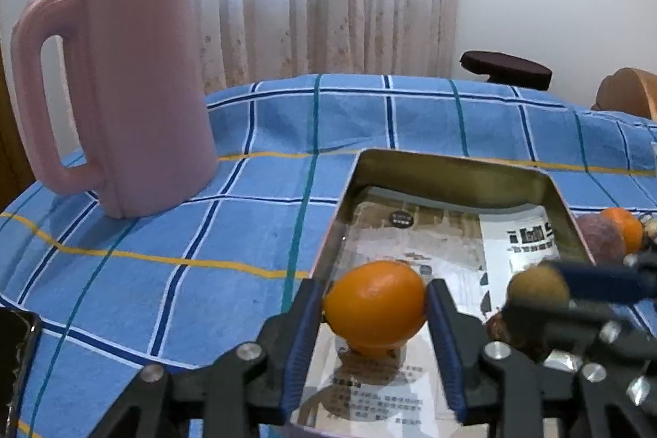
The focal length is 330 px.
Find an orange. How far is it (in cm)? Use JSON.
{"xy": [373, 307], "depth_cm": 11.3}
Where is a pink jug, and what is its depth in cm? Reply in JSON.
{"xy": [126, 28], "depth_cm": 17.0}
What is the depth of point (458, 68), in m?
2.349
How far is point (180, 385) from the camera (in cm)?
6.6
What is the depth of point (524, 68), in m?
1.766
